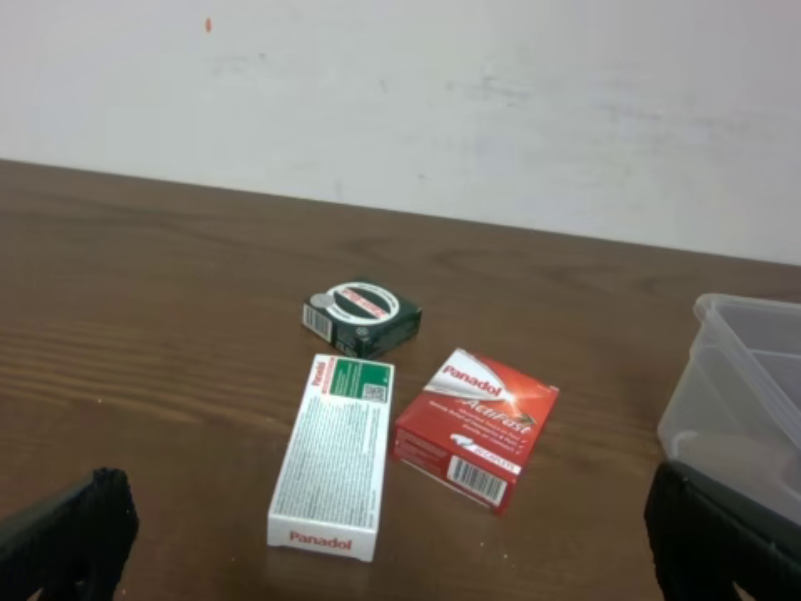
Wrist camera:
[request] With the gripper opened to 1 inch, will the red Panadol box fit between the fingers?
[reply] Nope.
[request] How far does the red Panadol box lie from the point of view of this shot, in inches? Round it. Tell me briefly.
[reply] I'd estimate 12 inches.
